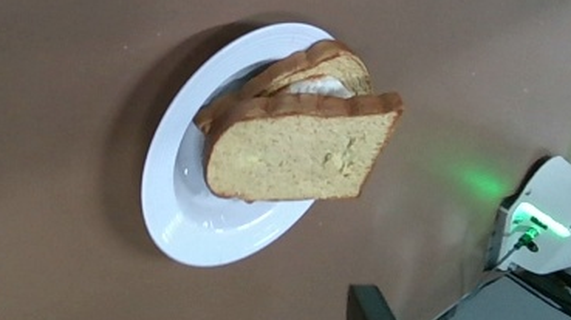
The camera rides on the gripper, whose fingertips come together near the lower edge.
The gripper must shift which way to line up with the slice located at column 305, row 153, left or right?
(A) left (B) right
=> B
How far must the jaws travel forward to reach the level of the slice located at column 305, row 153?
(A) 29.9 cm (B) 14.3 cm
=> A
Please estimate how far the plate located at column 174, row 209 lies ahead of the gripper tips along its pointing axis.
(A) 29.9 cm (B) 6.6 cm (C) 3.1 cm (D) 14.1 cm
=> A
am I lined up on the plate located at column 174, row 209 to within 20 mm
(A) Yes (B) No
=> B
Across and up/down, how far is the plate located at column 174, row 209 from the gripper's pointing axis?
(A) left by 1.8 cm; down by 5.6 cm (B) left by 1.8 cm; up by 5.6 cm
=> A
